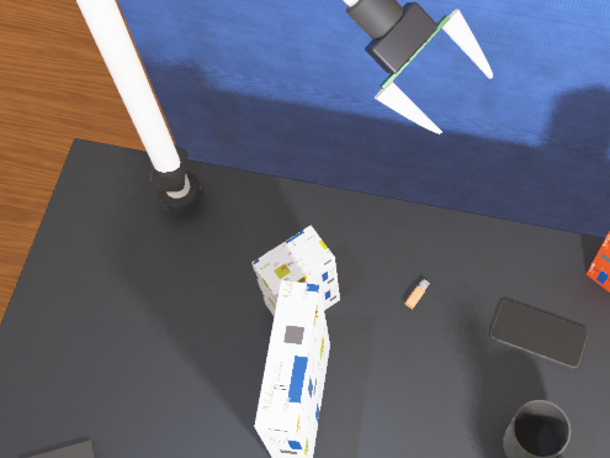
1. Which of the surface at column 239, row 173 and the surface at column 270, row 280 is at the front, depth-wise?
the surface at column 270, row 280
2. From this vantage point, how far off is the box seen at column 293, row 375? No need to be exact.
about 4 feet
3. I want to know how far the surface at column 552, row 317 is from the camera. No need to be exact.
about 5 feet
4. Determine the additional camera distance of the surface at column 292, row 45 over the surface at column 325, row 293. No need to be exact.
about 1 foot
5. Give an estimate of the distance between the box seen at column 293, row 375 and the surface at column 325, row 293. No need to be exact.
about 1 foot
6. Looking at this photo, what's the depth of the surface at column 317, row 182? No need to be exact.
about 7 feet
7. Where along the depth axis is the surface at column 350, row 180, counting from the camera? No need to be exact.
about 7 feet
